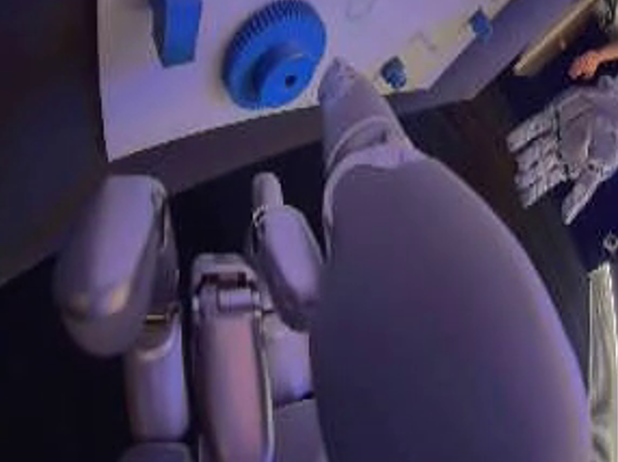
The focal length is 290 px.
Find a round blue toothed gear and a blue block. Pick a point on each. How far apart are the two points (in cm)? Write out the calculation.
Round blue toothed gear: pixel (277, 52), depth ≈ 13.0 cm
Blue block: pixel (176, 1), depth ≈ 6.8 cm
Offset across the image ≈ 2.2 cm
Depth offset = 13.0 - 6.8 = 6.2 cm
Distance = sqrt(offset across the image^2 + depth offset^2) = sqrt(2.2^2 + 6.2^2) = 6.6 cm
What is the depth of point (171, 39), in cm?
7.5
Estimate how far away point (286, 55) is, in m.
0.13
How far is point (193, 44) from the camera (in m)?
0.08
